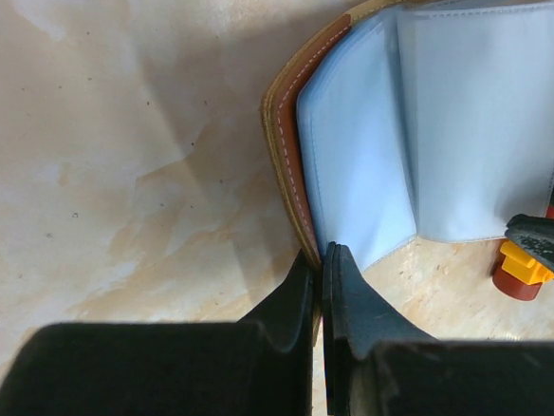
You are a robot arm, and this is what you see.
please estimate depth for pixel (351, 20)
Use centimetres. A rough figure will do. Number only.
13
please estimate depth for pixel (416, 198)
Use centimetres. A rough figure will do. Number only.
16
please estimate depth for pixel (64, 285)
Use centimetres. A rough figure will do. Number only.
13
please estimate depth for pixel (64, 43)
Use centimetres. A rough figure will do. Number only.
10
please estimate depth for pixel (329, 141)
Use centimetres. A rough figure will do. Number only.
12
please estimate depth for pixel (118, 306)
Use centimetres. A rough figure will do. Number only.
14
